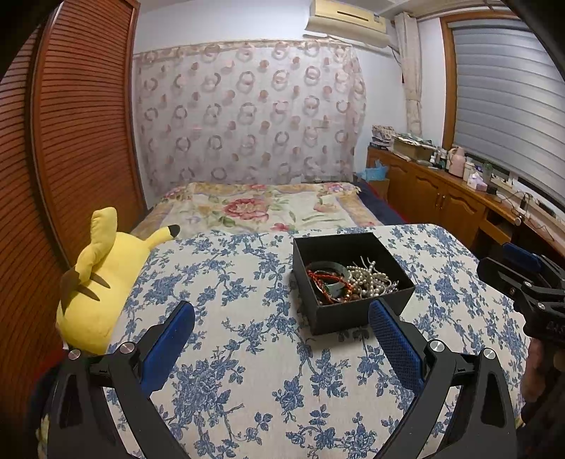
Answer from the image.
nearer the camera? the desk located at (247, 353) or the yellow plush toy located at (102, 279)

That's the desk.

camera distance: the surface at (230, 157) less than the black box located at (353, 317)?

no

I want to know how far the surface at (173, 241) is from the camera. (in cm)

That's 40.2 centimeters.

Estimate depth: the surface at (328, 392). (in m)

It's 0.177 meters away.

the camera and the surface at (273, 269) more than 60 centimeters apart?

no

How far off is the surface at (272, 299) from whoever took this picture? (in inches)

About 11.3 inches from the camera.

